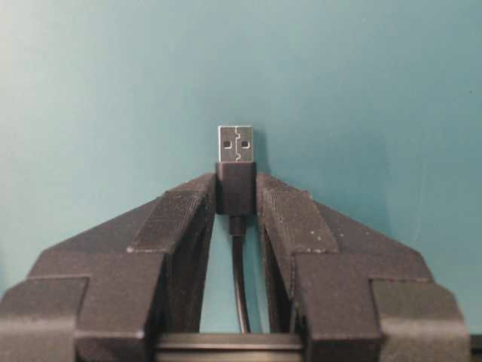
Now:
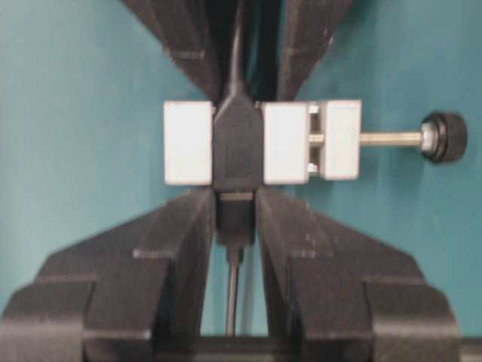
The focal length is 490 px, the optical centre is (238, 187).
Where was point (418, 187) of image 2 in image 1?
out of view
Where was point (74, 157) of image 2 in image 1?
out of view
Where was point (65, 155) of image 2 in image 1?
out of view
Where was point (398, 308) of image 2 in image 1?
on the gripper
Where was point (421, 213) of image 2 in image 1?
out of view
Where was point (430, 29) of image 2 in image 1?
out of view
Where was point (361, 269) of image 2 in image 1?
on the gripper
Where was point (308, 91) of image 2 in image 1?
out of view
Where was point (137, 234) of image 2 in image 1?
on the gripper
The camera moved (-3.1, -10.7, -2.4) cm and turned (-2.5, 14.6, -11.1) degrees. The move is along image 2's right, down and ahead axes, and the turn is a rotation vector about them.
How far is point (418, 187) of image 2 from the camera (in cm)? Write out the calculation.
In image 1: out of view, so can't triangulate
Estimated depth ≈ 18.6 cm
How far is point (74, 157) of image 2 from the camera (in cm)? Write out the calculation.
In image 1: out of view, so can't triangulate
Estimated depth ≈ 17.0 cm
